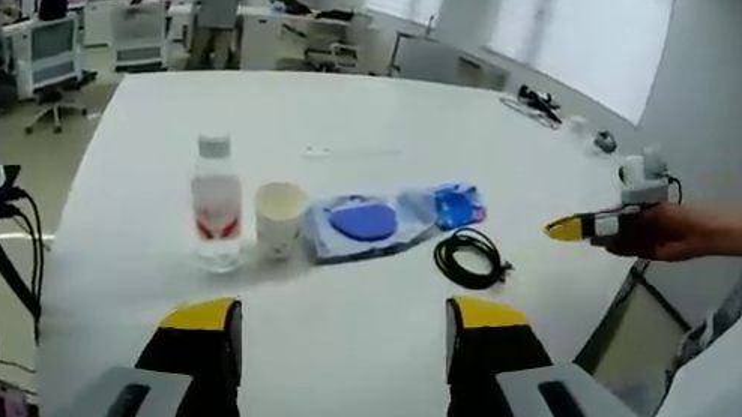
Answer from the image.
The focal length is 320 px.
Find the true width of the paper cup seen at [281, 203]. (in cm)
5.1cm
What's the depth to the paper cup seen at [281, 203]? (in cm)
38.4cm
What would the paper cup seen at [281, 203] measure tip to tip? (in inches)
3.8in
